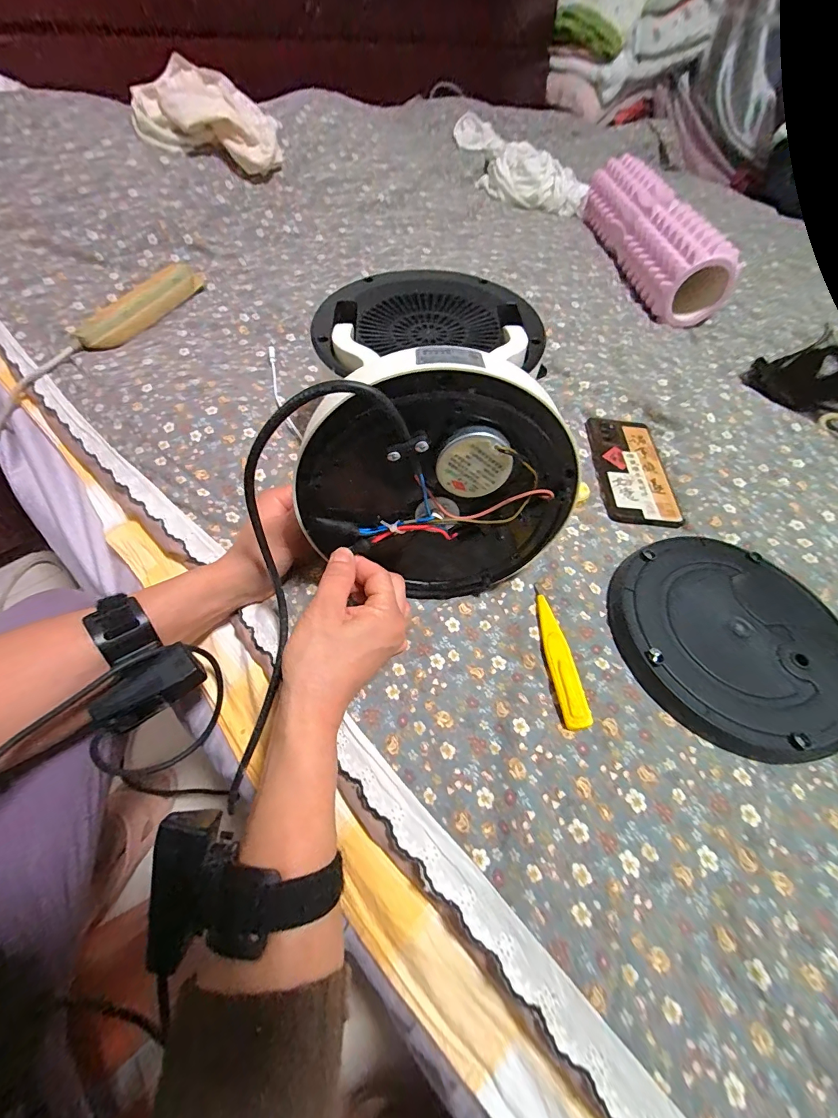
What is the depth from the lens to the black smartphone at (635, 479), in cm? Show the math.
Edge pixels: (588, 419), (681, 526)
Actual span parallel to the image plane ≈ 16.2 cm
Apparent span = sqrt((681 - 588)^2 + (526 - 419)^2) = 142 px
Focal length ≈ 420 px
Depth = focal length * actual span / apparent span = 420 * 16.2 / 142 = 47.9 cm
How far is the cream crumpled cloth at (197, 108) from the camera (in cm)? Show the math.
Edge pixels: (130, 88), (283, 154)
Actual span parallel to the image plane ≈ 25.5 cm
Apparent span = sqrt((283 - 130)^2 + (154 - 88)^2) = 167 px
Depth = focal length * actual span / apparent span = 420 * 25.5 / 167 = 64.1 cm
